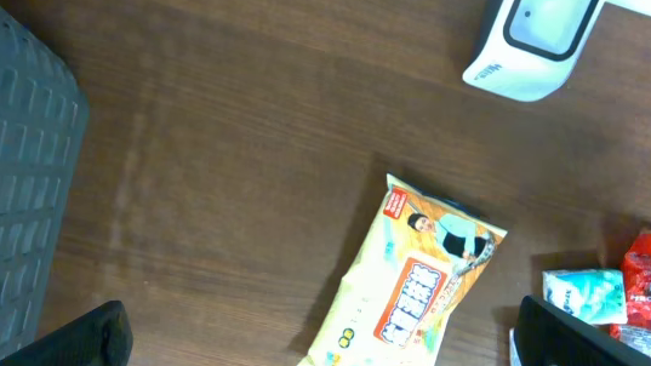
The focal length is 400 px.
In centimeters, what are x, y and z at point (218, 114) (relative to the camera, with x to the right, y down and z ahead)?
(-11.0, -7.1, 40.7)

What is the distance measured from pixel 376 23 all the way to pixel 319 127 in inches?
5.14

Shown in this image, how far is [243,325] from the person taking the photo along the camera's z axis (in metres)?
0.40

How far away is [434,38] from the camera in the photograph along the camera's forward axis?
43.0 centimetres

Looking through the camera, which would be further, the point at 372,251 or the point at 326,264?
the point at 326,264

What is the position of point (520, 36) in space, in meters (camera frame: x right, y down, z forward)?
(0.183, -0.137, 0.365)

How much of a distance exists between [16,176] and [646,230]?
615mm

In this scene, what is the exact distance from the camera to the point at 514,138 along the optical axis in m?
0.43

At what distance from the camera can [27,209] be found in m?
0.31

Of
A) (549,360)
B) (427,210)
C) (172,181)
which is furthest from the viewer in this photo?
(172,181)

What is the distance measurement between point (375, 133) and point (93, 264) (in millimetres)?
315

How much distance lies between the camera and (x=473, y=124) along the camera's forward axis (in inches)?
16.93

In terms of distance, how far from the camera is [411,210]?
1.206 ft

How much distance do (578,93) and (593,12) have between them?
4.28 inches

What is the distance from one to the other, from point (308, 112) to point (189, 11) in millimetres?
162

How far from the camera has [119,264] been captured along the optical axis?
0.39 metres

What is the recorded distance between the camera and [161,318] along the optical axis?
1.294 feet

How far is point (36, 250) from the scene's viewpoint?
34.4 centimetres

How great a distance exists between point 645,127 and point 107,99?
1.949ft

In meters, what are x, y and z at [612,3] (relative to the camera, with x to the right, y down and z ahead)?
(0.334, -0.209, 0.450)

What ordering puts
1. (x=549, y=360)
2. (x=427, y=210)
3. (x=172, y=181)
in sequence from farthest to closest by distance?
(x=172, y=181)
(x=427, y=210)
(x=549, y=360)

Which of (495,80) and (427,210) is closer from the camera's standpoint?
(427,210)
